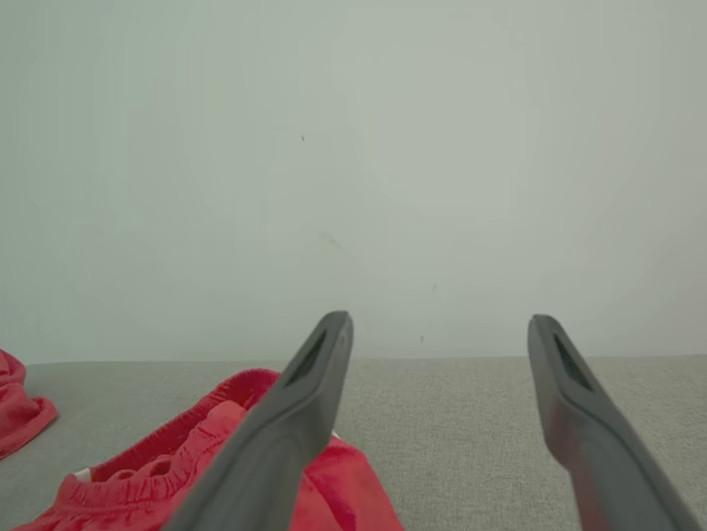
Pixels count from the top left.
### What's the distance between the surface at column 441, row 147 and the surface at column 134, row 29? Reply in plain English.
The surface at column 441, row 147 and the surface at column 134, row 29 sit about 0.469 metres from each other.

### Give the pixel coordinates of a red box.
I can't see the red box here.

### Which is the far one, the surface at column 467, row 90 or the garment near column 107, row 519? Reply in plain English.
In terms of distance to the camera, between the surface at column 467, row 90 and the garment near column 107, row 519 the larger belongs to the surface at column 467, row 90.

### depth from camera for the surface at column 452, row 439
Reply in plain English.
The camera depth at the surface at column 452, row 439 is 0.319 metres.

